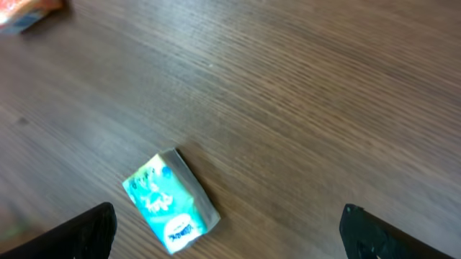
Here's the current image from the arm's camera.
### The orange pack sideways from the fingers: how far? Measure in centimeters.
Close to 18.3 centimeters left.

### How far ahead, along the approach direction, is the orange pack from the gripper fingers? Measure in centimeters.
15.6 centimeters in the pointing direction.

### I'm the arm. In my wrist camera, how far is the orange pack above or below where I'm pointing? Measure in centimeters.
Just 8.0 centimeters up.

